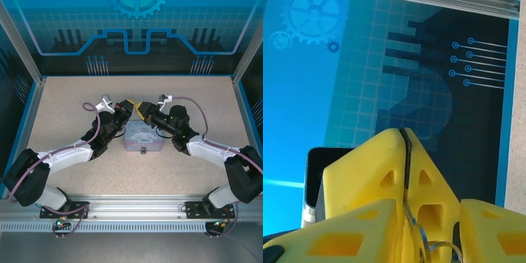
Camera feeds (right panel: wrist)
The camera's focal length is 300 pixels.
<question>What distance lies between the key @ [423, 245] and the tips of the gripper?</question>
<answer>0.015 m.</answer>
